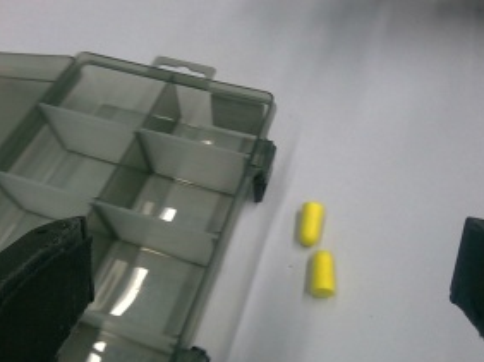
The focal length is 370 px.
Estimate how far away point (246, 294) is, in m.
0.203
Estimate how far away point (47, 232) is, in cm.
7.7
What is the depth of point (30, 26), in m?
0.319
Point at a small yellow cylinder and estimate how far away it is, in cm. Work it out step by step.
Position in the image: (323, 261)
Endpoints: (321, 251), (321, 297)
Apparent span = 297 - 251 = 46 px
Physical span ~ 2.5 cm
Depth = focal length * physical span / apparent span = 370 * 2.5 / 46 = 20.1 cm
